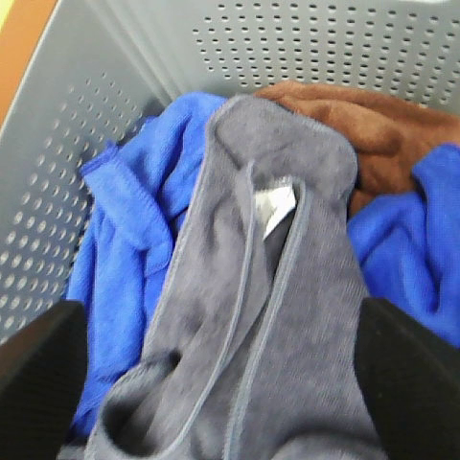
I'm trying to aim at the brown cloth near <376, 134> — tell me the sideways and up/down shift.
A: left 10 cm, up 1 cm
B: right 10 cm, up 1 cm
B
Tell me whether the greyish-lavender towel near <261, 316> sits left of the fingers.
A: Yes
B: No
B
lateral delta fingertips to the grey perforated basket near <59, 181>
A: right 9 cm
B: left 9 cm
B
Would moving the gripper 10 cm in its pointing direction leave it still before the brown cloth near <376, 134>?
A: No
B: Yes
B
